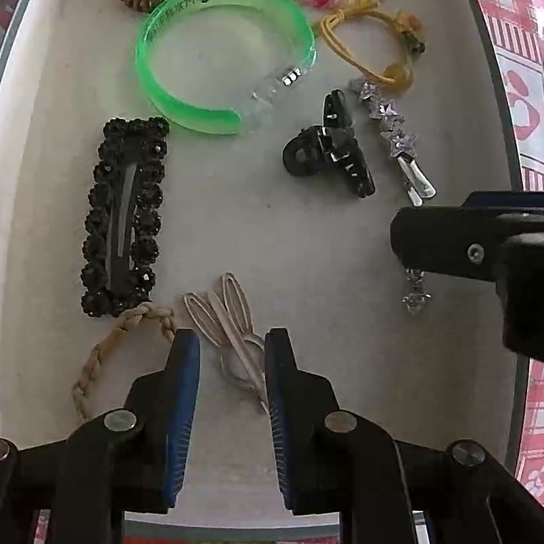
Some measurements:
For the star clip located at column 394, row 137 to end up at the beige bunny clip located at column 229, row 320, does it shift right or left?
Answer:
left
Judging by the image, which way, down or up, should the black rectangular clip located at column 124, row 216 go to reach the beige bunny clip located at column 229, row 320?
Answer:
down
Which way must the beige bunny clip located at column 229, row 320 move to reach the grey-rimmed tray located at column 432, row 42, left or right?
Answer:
right
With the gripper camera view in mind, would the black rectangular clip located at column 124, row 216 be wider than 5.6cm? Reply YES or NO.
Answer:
NO
